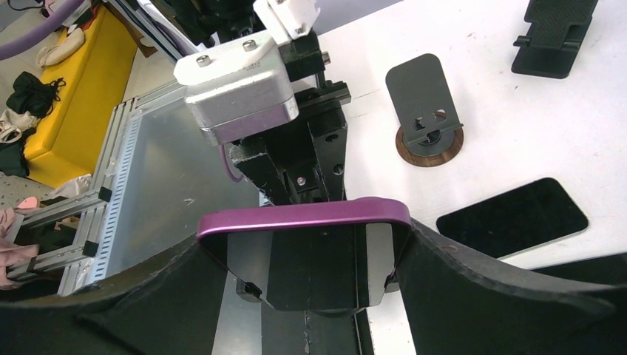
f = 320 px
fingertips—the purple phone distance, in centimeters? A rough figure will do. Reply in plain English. The gap between the jaw tips and the purple phone is about 4cm.
